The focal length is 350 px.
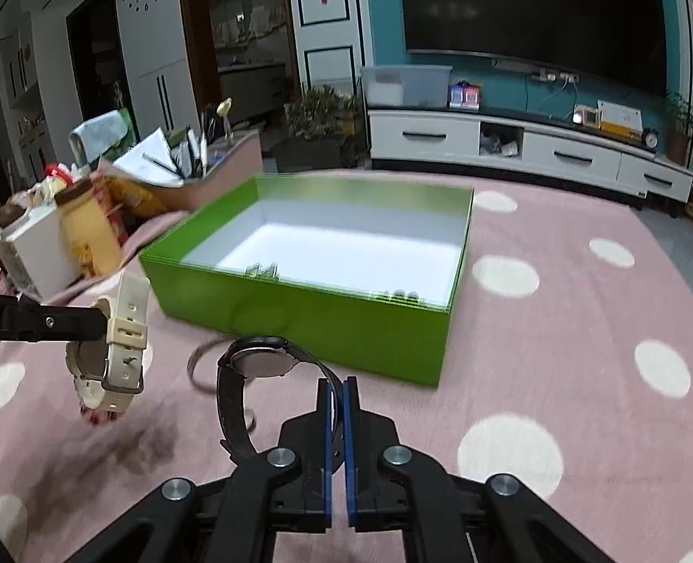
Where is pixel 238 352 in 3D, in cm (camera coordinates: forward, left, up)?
(14.6, 4.8, -3.1)

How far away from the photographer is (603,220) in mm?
427

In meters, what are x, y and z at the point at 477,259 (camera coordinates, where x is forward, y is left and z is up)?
(0.359, -0.143, 0.026)

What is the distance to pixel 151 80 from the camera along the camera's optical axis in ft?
7.312

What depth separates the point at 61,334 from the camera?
0.433ft

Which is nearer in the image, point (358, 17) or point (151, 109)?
point (358, 17)

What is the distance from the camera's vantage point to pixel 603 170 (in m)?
1.438

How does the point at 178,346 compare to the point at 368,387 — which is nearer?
the point at 368,387

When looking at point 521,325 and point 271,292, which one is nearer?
point 271,292

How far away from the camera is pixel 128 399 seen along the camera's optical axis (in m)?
0.155

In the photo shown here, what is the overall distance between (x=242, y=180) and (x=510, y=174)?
63.37 inches

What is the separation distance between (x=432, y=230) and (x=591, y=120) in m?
1.962

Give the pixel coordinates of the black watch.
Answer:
[254,378]

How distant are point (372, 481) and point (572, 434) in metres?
0.192

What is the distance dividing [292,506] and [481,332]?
241 millimetres

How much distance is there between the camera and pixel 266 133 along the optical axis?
11.038ft

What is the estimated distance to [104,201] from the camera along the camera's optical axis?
1.448 feet

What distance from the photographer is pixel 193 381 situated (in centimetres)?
24.6
